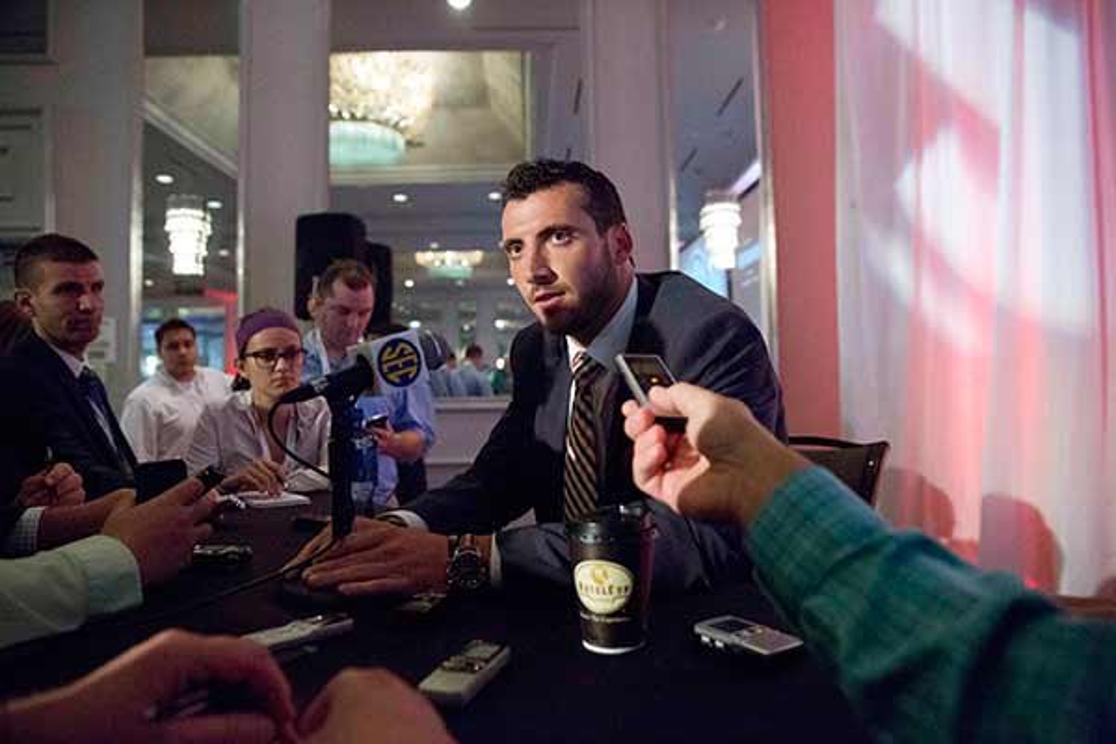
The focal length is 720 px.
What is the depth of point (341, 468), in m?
1.26
